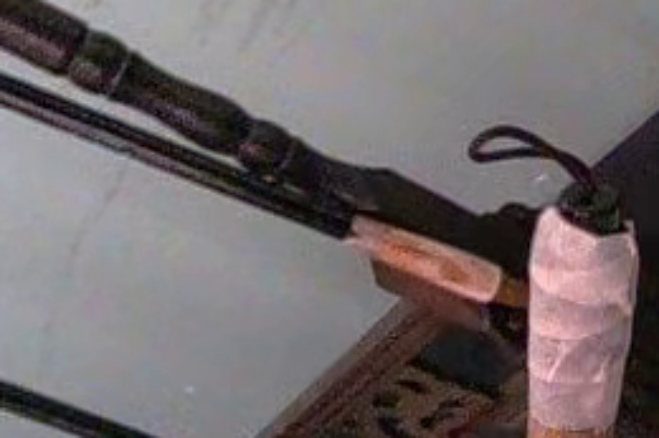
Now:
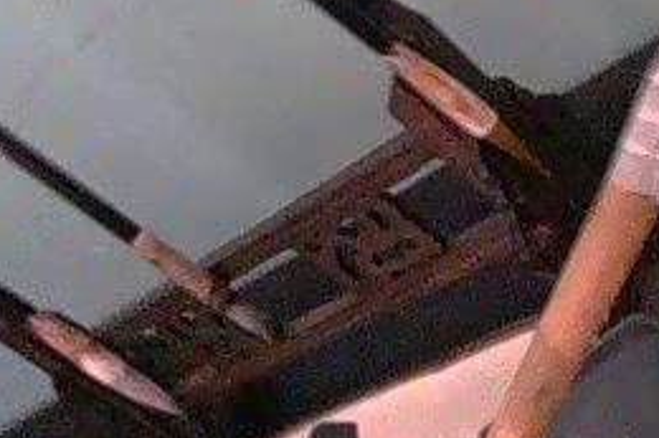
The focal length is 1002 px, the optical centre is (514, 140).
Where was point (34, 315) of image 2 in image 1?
out of view
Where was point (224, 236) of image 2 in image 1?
[308, 355]
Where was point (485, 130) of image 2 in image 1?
[489, 293]
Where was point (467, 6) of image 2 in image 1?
[487, 78]
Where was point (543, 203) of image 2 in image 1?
hidden
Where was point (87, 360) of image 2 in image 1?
out of view
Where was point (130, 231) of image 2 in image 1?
out of view
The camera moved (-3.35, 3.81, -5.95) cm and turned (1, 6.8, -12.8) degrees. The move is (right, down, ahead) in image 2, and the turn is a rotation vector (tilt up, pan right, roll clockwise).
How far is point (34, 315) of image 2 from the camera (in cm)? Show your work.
Match in image 1: out of view, so can't triangulate
Estimated depth ≈ 40.1 cm
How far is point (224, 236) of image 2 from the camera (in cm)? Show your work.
Match in image 1: (308, 355)
Lens distortion: small
With the camera's turn undone = (308, 355) rotated by (-1, -6.8, 12.8) degrees = (133, 315)
Parallax in x = 133 - 224 = -91 px
Pixels from centre = 133 - 514 = -381 px
Depth = (focal length · move right - pixels from centre · move ahead) / parallax = (1002 · (-3.35) - (-381) · (-5.95)) / (-91) = (-3356.7 - 2266.95) / (-91) = -5623.65 / (-91) = 61.8 cm
